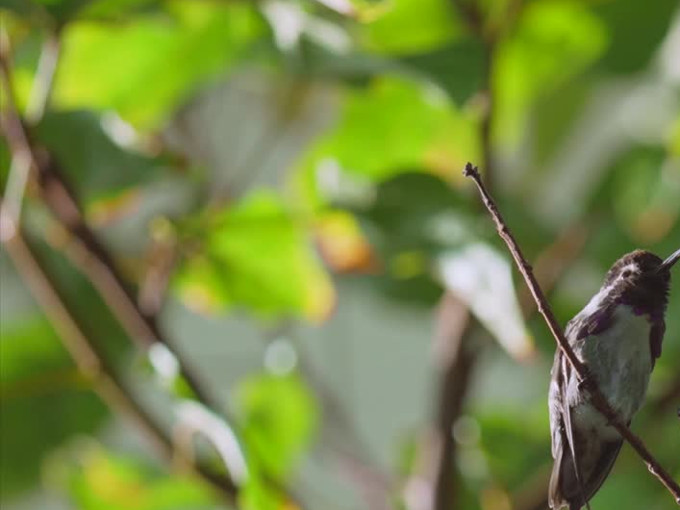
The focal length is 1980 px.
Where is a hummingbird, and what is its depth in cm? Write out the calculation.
Pixel: (611, 366)
Edges: (557, 509), (647, 252)
Span in pixels = √((647 - 557)² + (509 - 252)²) = 272 px
True span ≈ 7.0 cm
Depth = focal length × true span / span in pixels = 1980 × 7.0 / 272 = 51.0 cm
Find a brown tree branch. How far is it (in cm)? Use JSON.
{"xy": [614, 419], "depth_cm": 47.7}
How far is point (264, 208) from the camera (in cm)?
85.3
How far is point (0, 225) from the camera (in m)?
0.765
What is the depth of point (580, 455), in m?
0.517
